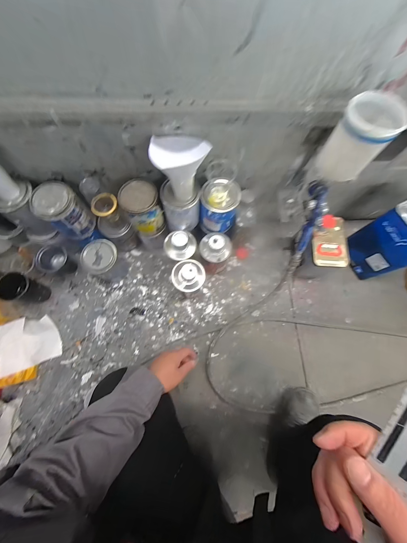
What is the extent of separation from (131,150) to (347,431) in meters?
0.62

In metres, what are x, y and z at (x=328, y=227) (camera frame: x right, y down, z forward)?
(0.387, -0.137, 0.632)

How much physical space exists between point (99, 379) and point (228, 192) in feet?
2.29

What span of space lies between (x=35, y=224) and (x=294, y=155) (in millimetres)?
768

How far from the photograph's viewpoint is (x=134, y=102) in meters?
0.39

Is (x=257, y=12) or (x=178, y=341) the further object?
(x=178, y=341)

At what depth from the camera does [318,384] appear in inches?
26.49

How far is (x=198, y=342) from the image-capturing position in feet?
2.31

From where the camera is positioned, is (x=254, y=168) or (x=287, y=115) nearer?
(x=287, y=115)

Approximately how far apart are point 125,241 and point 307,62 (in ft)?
2.12

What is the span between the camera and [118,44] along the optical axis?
0.32 metres

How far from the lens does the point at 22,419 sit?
634 mm

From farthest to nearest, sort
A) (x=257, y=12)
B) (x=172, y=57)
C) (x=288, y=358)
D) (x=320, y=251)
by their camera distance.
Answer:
(x=288, y=358)
(x=320, y=251)
(x=172, y=57)
(x=257, y=12)

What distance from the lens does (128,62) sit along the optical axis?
342 mm

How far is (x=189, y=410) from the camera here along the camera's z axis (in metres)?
0.65

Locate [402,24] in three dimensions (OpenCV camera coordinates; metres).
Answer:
(0.305, -0.379, 0.313)

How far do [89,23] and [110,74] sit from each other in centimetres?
6.0

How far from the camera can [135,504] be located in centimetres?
39.9

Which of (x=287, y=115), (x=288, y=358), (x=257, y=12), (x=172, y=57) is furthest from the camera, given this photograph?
(x=288, y=358)

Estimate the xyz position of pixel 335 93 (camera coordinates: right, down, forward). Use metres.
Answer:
(0.257, -0.347, 0.399)

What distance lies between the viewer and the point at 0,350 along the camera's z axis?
0.64 metres

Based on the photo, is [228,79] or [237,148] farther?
[237,148]

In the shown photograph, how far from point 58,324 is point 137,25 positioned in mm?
789
